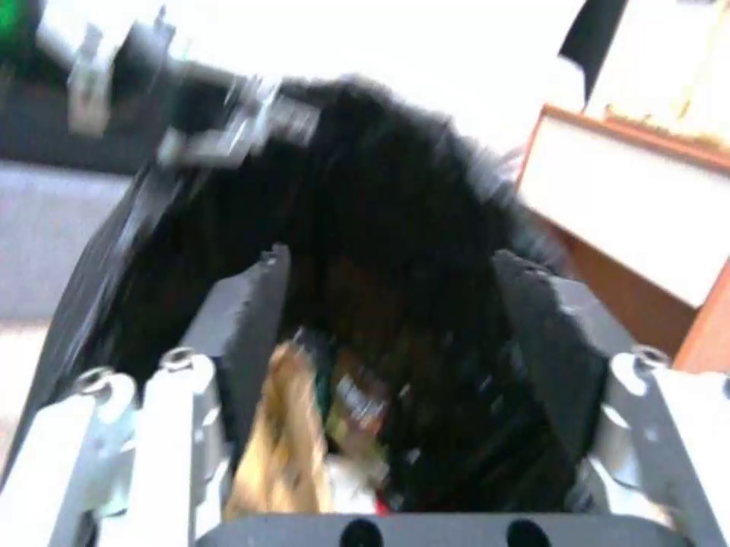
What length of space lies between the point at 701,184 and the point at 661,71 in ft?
1.473

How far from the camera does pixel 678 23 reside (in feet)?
2.759

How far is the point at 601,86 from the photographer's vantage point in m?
0.984

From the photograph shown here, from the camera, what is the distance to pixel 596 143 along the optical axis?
0.683m

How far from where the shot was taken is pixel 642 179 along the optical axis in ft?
2.036

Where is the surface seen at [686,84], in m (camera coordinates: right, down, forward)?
(0.725, -0.326, 0.830)

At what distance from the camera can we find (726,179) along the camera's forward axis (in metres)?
0.532

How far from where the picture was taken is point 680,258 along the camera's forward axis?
57.7 centimetres

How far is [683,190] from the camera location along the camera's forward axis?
22.58 inches

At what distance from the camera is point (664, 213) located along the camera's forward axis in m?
0.593

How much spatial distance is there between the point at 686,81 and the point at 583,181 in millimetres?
385

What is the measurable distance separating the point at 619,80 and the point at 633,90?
0.139 ft

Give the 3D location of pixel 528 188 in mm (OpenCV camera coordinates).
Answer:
(355, -144, 801)

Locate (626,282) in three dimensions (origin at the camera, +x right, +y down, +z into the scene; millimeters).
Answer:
(465, 9, 654)

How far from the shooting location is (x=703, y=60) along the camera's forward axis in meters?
0.808
